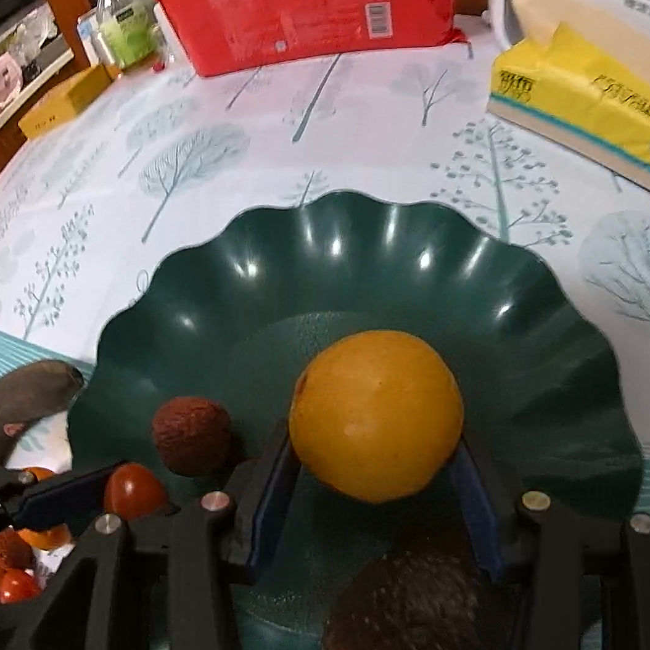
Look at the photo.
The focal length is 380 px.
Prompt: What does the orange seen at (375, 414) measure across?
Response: 4.8 cm

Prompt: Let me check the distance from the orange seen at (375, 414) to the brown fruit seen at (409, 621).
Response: 5.4 cm

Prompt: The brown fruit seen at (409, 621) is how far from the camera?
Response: 7.0 cm

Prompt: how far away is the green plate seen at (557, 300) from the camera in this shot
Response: 14.0 cm

